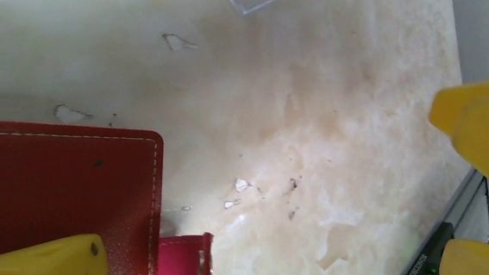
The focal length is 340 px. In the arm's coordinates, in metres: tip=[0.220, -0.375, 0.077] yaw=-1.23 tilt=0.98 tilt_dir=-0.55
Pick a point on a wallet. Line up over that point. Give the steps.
Wallet: at (78, 188)
Where the gripper would land: (185, 233)
Error right in the picture ≈ -0.035 m
Error up in the picture ≈ 0.017 m
Picture right, in the arm's axes = (cos(yaw), sin(yaw)) = (cos(-1.23), sin(-1.23)) = (0.334, -0.942)
Picture up, in the arm's axes = (-sin(yaw), cos(yaw)) = (0.942, 0.334)
Move = error right × picture right + error up × picture up = -0.035 × (0.334, -0.942) + 0.017 × (0.942, 0.334) = (0.004, 0.039) m
Target = tip + move = (0.220, -0.375) + (0.004, 0.039) = (0.224, -0.336) m
Length of the move = √(0.004² + 0.039²) = 0.039 m
Lined up before the move (within 0.02 m)? 0.039 ≥ 0.02, so no
